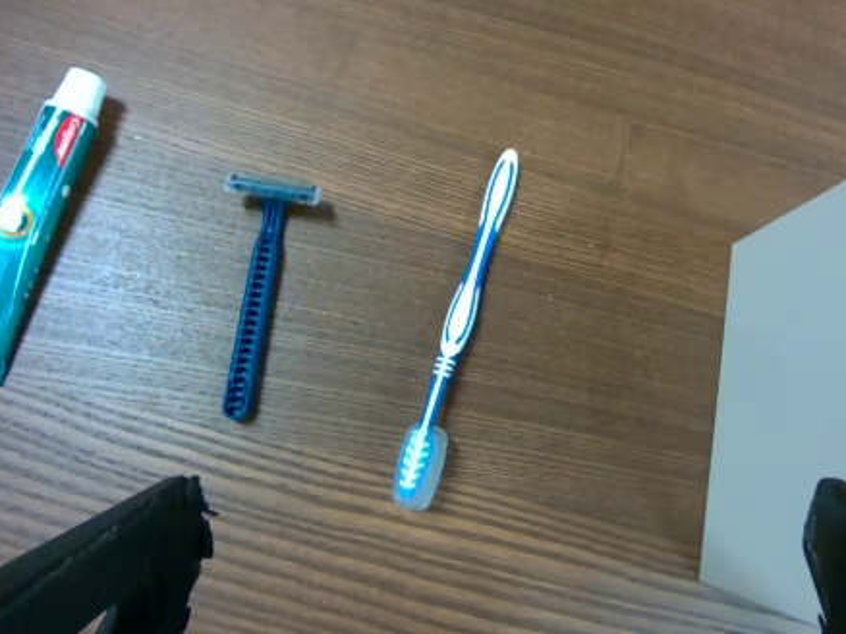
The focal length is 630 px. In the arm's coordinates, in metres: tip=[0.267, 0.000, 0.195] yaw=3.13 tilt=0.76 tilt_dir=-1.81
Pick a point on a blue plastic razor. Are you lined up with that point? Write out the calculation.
Blue plastic razor: pixel (273, 192)
Spot straight below the gripper: (414, 480)
Gap right in the picture ≈ -0.073 m
Gap up in the picture ≈ 0.129 m
Picture right, in the arm's axes = (cos(yaw), sin(yaw)) = (cos(3.13), sin(3.13)) = (-1.000, 0.012)
Picture up, in the arm's axes = (-sin(yaw), cos(yaw)) = (-0.012, -1.000)
Move = gap right × picture right + gap up × picture up = -0.073 × (-1.000, 0.012) + 0.129 × (-0.012, -1.000) = (0.071, -0.130) m
Goal = tip + move = (0.267, 0.000) + (0.071, -0.130) = (0.338, -0.130) m
Distance to move = √(0.071² + (-0.130)²) = 0.148 m
Lined up (within 0.02 m)? 0.148 ≥ 0.02, so no
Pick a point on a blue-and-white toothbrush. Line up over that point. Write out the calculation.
Blue-and-white toothbrush: pixel (423, 449)
Spot straight below the gripper: (414, 480)
Gap right in the picture ≈ 0.004 m
Gap up in the picture ≈ 0.013 m
Picture right, in the arm's axes = (cos(yaw), sin(yaw)) = (cos(3.13), sin(3.13)) = (-1.000, 0.012)
Picture up, in the arm's axes = (-sin(yaw), cos(yaw)) = (-0.012, -1.000)
Move = gap right × picture right + gap up × picture up = 0.004 × (-1.000, 0.012) + 0.013 × (-0.012, -1.000) = (-0.004, -0.013) m
Goal = tip + move = (0.267, 0.000) + (-0.004, -0.013) = (0.263, -0.013) m
Distance to move = √((-0.004)² + (-0.013)²) = 0.014 m
Lined up before moving (within 0.02 m)? 0.014 < 0.02, so yes
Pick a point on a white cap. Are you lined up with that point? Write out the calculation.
White cap: pixel (80, 91)
Spot straight below the gripper: (414, 480)
Gap right in the picture ≈ -0.161 m
Gap up in the picture ≈ 0.167 m
Picture right, in the arm's axes = (cos(yaw), sin(yaw)) = (cos(3.13), sin(3.13)) = (-1.000, 0.012)
Picture up, in the arm's axes = (-sin(yaw), cos(yaw)) = (-0.012, -1.000)
Move = gap right × picture right + gap up × picture up = -0.161 × (-1.000, 0.012) + 0.167 × (-0.012, -1.000) = (0.159, -0.169) m
Goal = tip + move = (0.267, 0.000) + (0.159, -0.169) = (0.426, -0.169) m
Distance to move = √(0.159² + (-0.169)²) = 0.232 m
Lined up (within 0.02 m)? 0.232 ≥ 0.02, so no
